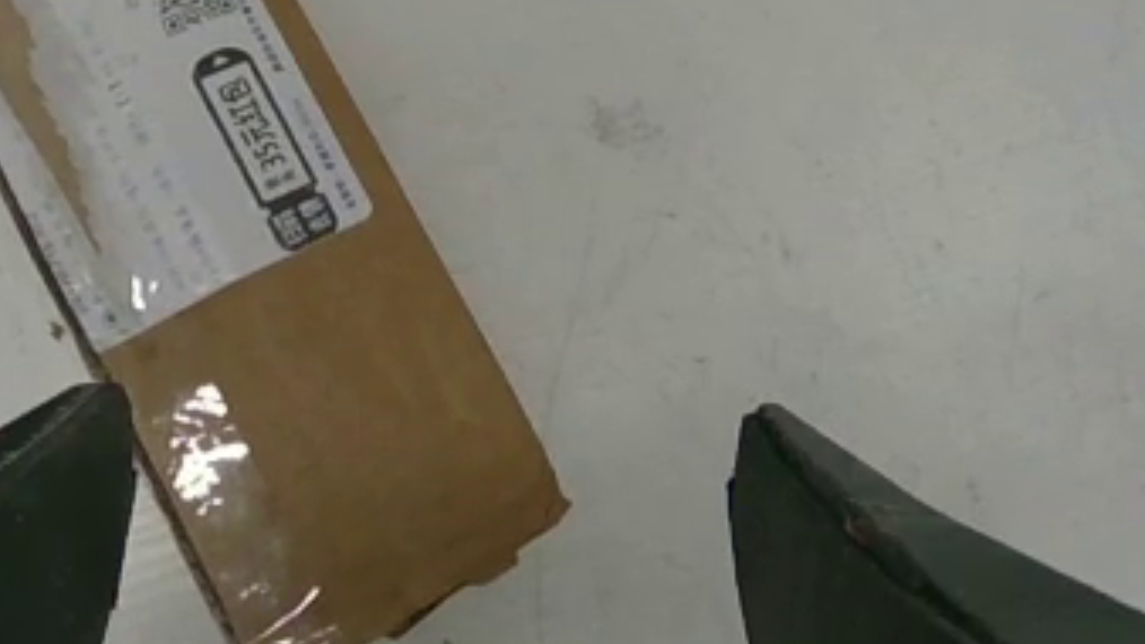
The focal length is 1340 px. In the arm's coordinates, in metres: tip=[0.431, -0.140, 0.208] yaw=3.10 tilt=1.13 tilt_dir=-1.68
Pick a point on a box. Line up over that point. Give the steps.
Box: pixel (337, 445)
Where the gripper would land: (376, 503)
Gap right in the picture: about -0.008 m
Gap up in the picture: about 0.011 m
Picture right, in the arm's axes = (cos(yaw), sin(yaw)) = (cos(3.10), sin(3.10)) = (-0.999, 0.042)
Picture up, in the arm's axes = (-sin(yaw), cos(yaw)) = (-0.042, -0.999)
Move = gap right * picture right + gap up * picture up = -0.008 * (-0.999, 0.042) + 0.011 * (-0.042, -0.999) = (0.008, -0.011) m
New position = tip + move = (0.431, -0.140) + (0.008, -0.011) = (0.439, -0.151) m
Distance to move = sqrt(0.008^2 + (-0.011)^2) = 0.014 m
Lined up already (within 0.02 m)? 0.014 < 0.02, so yes
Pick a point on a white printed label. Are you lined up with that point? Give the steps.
White printed label: pixel (211, 161)
Where the gripper would land: (376, 503)
Gap right in the picture: about -0.035 m
Gap up in the picture: about 0.067 m
Picture right, in the arm's axes = (cos(yaw), sin(yaw)) = (cos(3.10), sin(3.10)) = (-0.999, 0.042)
Picture up, in the arm's axes = (-sin(yaw), cos(yaw)) = (-0.042, -0.999)
Move = gap right * picture right + gap up * picture up = -0.035 * (-0.999, 0.042) + 0.067 * (-0.042, -0.999) = (0.032, -0.068) m
New position = tip + move = (0.431, -0.140) + (0.032, -0.068) = (0.463, -0.208) m
Distance to move = sqrt(0.032^2 + (-0.068)^2) = 0.075 m
Lined up (within 0.02 m)? 0.075 >= 0.02, so no
